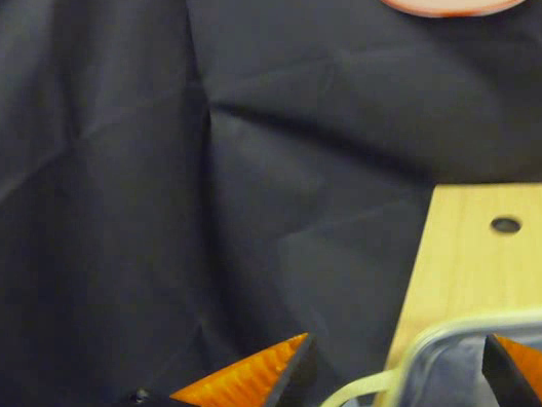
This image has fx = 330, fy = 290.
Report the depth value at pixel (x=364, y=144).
616 mm
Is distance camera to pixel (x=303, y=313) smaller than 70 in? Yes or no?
yes
